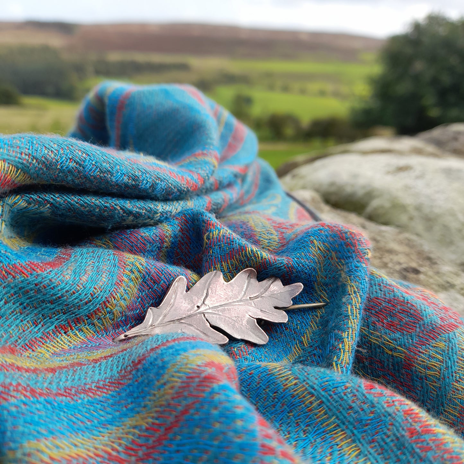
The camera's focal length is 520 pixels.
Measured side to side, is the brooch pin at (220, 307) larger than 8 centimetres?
no
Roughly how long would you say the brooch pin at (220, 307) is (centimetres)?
Roughly 9 centimetres at its longest.
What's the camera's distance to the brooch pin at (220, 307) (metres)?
Its depth is about 0.22 metres.
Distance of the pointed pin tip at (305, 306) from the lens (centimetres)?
Roughly 22 centimetres from the viewpoint.
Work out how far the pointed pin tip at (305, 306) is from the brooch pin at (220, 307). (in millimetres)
Around 36 millimetres, point to point.
